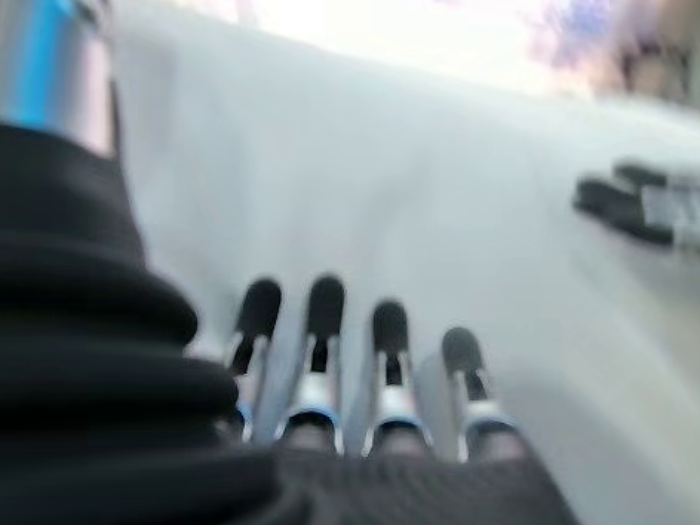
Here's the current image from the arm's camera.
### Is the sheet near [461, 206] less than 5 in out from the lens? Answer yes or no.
No

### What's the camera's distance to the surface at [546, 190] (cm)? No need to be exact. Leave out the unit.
23

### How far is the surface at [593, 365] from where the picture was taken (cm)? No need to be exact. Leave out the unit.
17

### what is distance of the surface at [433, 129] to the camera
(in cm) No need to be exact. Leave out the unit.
24

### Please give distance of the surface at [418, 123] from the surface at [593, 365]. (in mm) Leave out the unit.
144

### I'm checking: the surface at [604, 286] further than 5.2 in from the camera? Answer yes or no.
Yes

